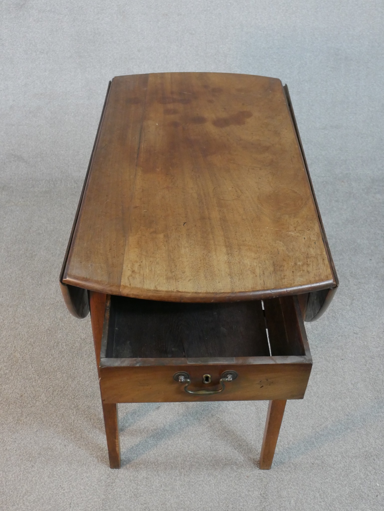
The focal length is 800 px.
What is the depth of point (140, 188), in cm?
171.6
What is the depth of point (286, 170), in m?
1.768
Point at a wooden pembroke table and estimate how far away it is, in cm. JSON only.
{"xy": [198, 247], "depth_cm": 156.6}
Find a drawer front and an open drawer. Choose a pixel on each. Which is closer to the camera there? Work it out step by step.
Drawer front: at (233, 389), depth ≈ 152.5 cm
Open drawer: at (202, 351), depth ≈ 173.1 cm
Compare the depths: 152.5 < 173.1
Closer to the camera: drawer front
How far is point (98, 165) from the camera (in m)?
1.787
